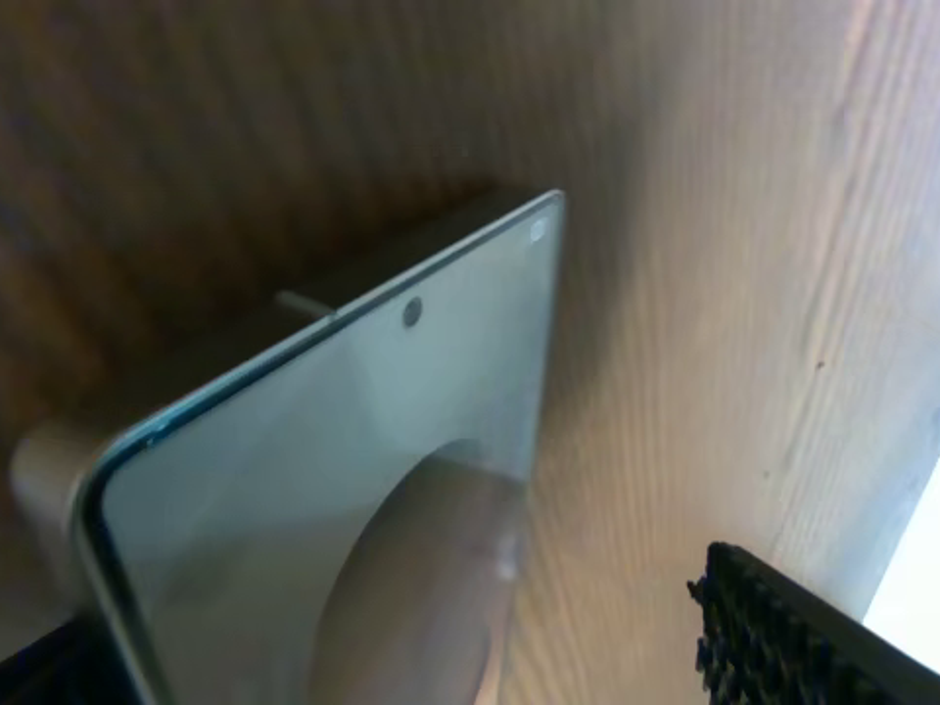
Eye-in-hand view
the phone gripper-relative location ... Left by 0.022 metres / up by 0.024 metres / back by 0.011 metres
